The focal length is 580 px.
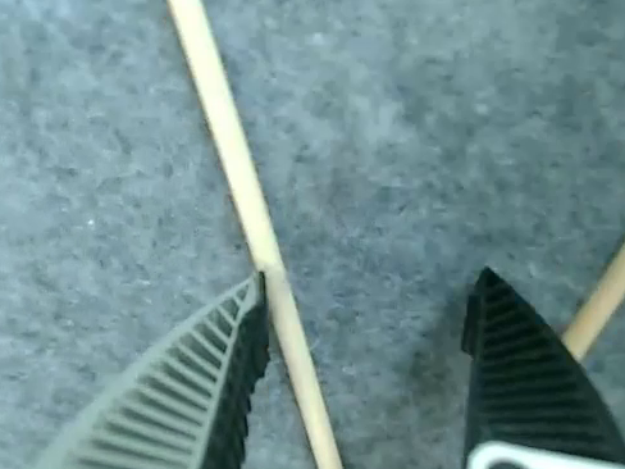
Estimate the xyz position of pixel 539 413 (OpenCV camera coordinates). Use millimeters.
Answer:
(34, 27, 89)

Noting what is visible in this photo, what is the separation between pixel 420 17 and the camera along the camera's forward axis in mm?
118

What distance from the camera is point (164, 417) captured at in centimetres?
9.2

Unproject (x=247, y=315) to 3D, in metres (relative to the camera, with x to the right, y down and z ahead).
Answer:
(-0.013, 0.016, 0.116)

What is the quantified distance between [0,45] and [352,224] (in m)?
0.086

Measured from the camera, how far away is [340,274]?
0.473ft

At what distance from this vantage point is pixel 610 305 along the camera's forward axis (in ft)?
0.452

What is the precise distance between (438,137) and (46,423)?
136 millimetres

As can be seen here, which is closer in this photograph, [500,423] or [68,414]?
[500,423]

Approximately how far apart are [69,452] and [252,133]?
0.239ft

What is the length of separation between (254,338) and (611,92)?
0.091m

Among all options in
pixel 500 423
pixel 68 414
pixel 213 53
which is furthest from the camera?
pixel 68 414

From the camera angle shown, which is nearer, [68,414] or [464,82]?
[464,82]

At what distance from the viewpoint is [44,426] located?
0.172 meters

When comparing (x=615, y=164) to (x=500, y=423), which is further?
(x=615, y=164)

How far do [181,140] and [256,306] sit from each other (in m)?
0.043

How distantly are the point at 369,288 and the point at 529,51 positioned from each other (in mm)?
65

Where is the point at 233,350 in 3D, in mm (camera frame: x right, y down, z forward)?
(-15, 21, 108)

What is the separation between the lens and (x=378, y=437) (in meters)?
0.167

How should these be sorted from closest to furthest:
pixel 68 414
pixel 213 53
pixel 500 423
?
pixel 500 423, pixel 213 53, pixel 68 414

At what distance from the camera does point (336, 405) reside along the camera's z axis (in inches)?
6.37

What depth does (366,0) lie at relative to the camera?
0.385 feet

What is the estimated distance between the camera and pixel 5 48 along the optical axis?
126 millimetres
